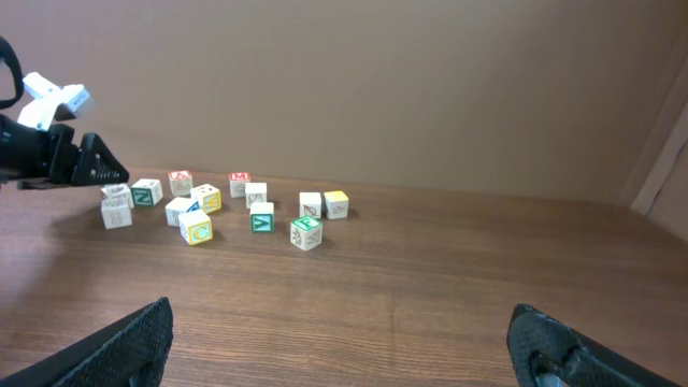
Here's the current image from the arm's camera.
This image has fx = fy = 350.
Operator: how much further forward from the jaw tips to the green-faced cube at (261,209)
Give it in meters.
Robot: Around 0.346 m forward.
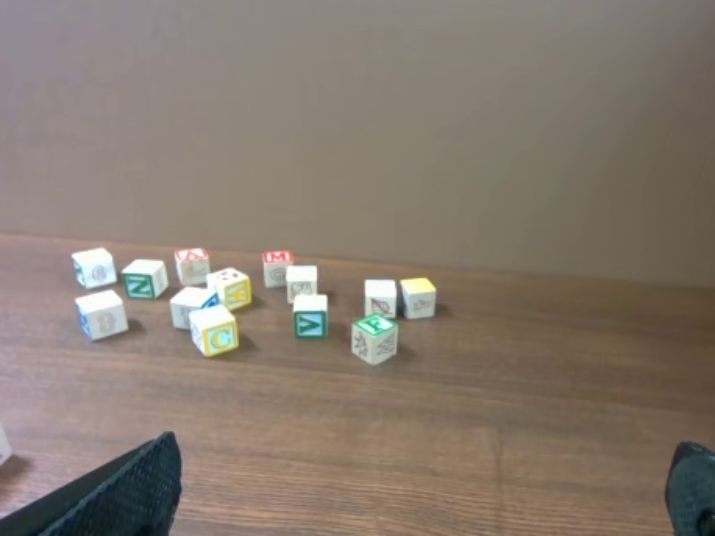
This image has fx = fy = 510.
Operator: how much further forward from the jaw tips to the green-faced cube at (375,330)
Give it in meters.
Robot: Around 0.305 m forward.
